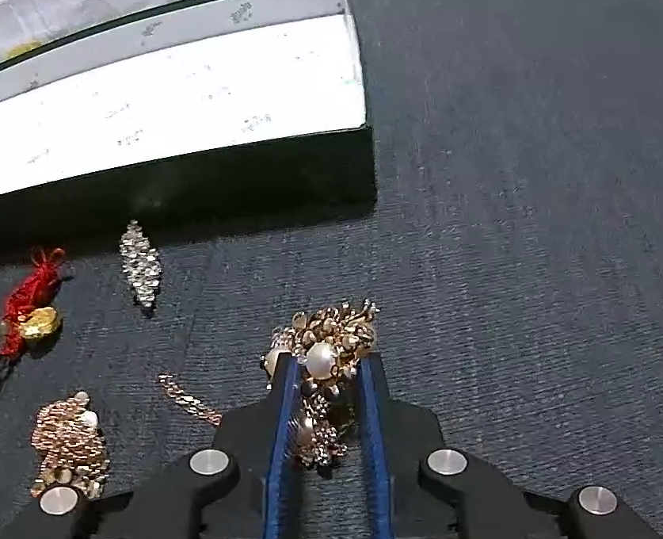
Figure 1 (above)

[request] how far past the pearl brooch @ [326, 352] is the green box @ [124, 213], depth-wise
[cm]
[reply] 5.8 cm
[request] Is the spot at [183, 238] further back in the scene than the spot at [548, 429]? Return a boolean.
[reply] True
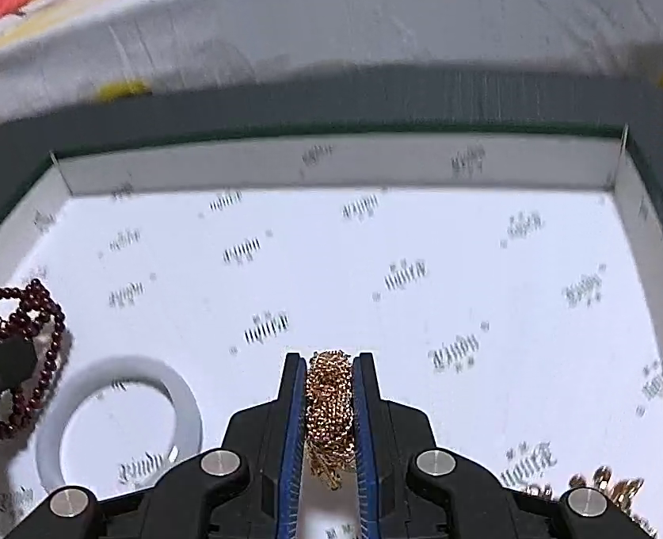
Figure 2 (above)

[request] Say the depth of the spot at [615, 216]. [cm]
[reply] 19.8 cm
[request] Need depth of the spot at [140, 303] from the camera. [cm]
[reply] 21.2 cm
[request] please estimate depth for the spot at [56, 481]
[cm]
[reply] 14.7 cm
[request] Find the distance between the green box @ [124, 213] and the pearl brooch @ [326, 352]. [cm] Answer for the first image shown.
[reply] 11.3 cm
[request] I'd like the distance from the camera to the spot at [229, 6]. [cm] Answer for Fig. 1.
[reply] 31.6 cm
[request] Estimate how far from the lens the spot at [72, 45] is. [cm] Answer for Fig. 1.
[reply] 32.7 cm
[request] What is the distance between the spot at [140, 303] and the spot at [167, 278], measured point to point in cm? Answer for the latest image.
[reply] 1.8 cm
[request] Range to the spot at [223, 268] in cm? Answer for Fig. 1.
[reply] 18.3 cm
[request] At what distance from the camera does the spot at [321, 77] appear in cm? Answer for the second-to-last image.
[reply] 26.2 cm
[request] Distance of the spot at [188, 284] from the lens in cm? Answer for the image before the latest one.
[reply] 18.0 cm
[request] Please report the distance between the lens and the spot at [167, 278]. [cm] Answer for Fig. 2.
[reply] 22.0 cm
